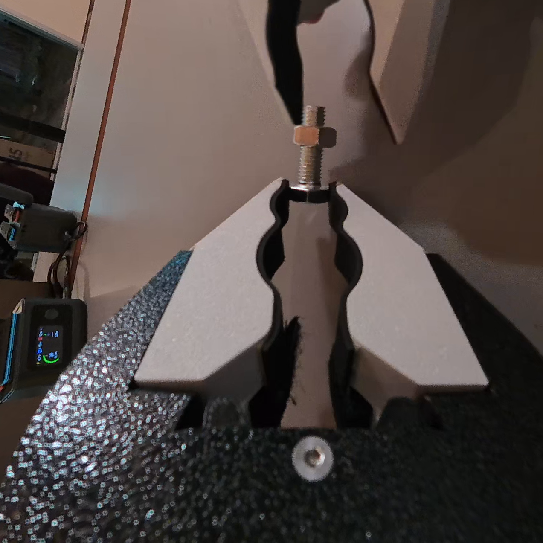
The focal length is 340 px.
Camera distance of the surface at <76, 381>? No need to be exact.
=> 0.07 m.
Please verify whether the lens is less than 0.05 m from the surface at <207, 299>. Reply YES or NO.
=> NO.
So how far away from us is the surface at <162, 283> in this picture? No need to be exact.
=> 0.09 m.
What's the camera's distance to the surface at <248, 395>? No need to be exact.
=> 0.08 m.
The surface at <296, 344> is it farther from camera than the surface at <185, 122>? Reply YES or NO.
=> NO.
camera to the surface at <304, 16> distance pls
No need to be exact.
=> 0.13 m.
Between the surface at <185, 122> and the surface at <76, 381>, what's the distance? No need to be exact.
=> 0.24 m.
